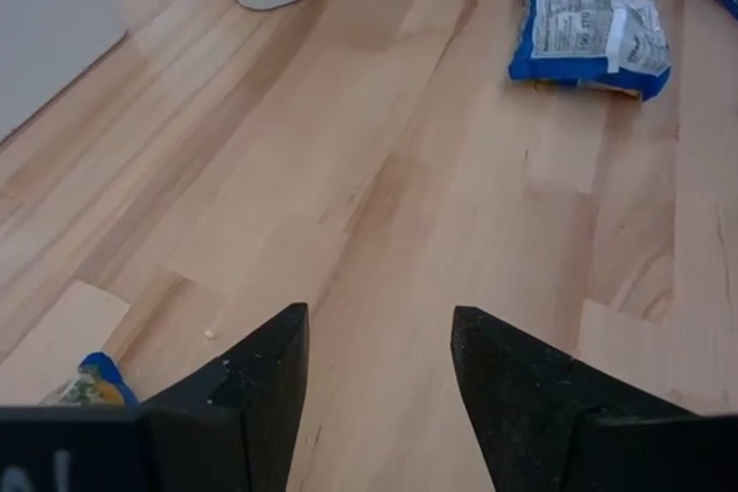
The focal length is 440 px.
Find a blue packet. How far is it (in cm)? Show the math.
Pixel: (593, 43)
Endpoints: (522, 31), (668, 53)
Span in pixels = √((668 - 522)² + (53 - 31)²) = 148 px
True span ≈ 10.4 cm
Depth = focal length × true span / span in pixels = 440 × 10.4 / 148 = 30.9 cm
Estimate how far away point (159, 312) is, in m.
0.246
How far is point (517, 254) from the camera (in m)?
0.267
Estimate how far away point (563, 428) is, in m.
0.062
